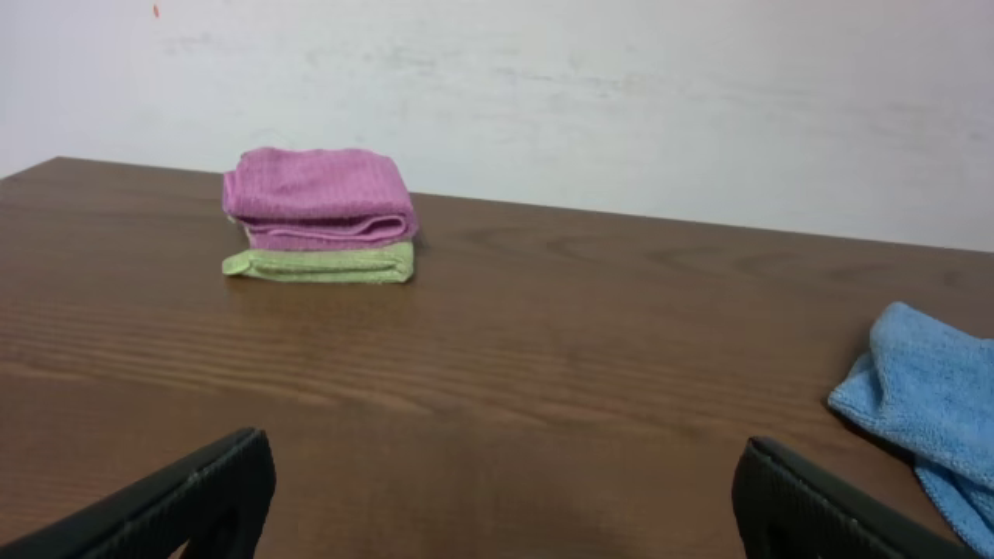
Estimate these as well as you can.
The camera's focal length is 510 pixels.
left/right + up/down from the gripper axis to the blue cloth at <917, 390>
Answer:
right 287 millimetres; down 147 millimetres
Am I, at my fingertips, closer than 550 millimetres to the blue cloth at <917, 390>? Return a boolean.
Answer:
true
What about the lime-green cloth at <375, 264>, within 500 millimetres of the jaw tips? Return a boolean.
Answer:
true
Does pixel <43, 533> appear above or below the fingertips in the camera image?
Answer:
below
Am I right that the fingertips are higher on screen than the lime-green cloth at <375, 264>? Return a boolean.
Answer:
false
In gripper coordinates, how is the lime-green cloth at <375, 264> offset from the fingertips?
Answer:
left 109 millimetres; down 109 millimetres; forward 329 millimetres
